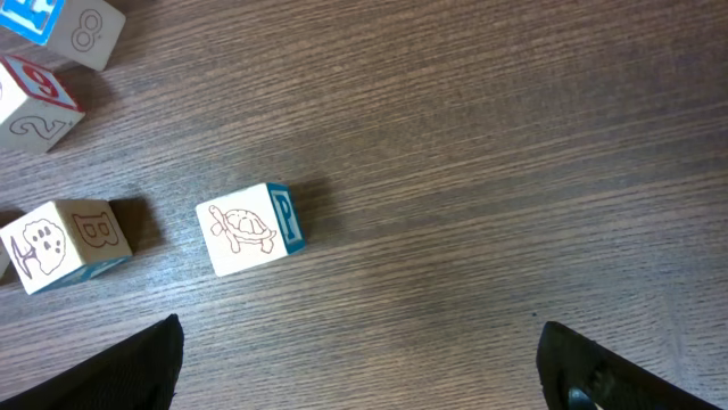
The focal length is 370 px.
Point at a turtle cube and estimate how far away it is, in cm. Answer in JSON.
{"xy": [248, 218], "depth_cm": 14.2}
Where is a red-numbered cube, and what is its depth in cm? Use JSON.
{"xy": [41, 113], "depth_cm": 16.3}
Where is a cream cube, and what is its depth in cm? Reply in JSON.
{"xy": [64, 240], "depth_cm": 15.0}
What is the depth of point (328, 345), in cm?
17.0
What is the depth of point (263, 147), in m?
0.172
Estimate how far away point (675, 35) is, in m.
0.156
